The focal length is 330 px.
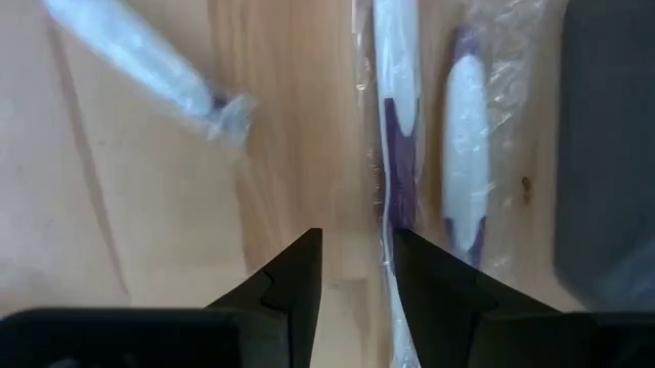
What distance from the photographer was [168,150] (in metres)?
0.108

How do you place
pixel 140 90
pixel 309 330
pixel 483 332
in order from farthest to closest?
pixel 140 90, pixel 309 330, pixel 483 332

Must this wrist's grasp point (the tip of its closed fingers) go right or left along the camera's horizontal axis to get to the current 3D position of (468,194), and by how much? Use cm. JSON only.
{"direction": "right", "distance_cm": 3.7}

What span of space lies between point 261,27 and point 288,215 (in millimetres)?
60

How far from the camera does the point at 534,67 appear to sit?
0.107 meters

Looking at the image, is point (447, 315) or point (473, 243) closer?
point (447, 315)

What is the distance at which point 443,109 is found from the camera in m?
0.109

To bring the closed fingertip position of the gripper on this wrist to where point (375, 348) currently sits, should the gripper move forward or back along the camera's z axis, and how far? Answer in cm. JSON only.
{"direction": "forward", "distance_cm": 2.2}

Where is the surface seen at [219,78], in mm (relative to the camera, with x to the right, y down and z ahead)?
(-34, -33, 103)

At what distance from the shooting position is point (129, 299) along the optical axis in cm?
12.0

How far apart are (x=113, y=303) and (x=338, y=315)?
0.272ft

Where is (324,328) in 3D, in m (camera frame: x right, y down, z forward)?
(-0.001, 0.055, 0.128)

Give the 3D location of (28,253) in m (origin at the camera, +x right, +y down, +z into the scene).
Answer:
(-0.104, 0.023, 0.114)

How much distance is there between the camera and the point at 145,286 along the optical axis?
0.119 m

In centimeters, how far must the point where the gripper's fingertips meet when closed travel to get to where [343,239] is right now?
1.1

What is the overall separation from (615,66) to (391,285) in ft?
0.343

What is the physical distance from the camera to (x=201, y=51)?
0.330 ft

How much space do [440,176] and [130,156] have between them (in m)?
0.103

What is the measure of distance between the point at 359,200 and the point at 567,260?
0.083 meters

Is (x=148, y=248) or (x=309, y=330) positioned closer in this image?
(x=309, y=330)

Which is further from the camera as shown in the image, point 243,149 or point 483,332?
point 243,149

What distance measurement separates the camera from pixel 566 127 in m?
0.112

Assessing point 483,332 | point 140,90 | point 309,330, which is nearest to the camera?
point 483,332

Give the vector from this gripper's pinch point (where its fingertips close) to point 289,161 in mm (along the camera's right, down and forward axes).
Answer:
(-23, -27, 1)

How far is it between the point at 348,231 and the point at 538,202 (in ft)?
0.226

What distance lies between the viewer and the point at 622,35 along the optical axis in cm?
10.5

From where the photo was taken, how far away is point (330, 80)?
0.105 metres
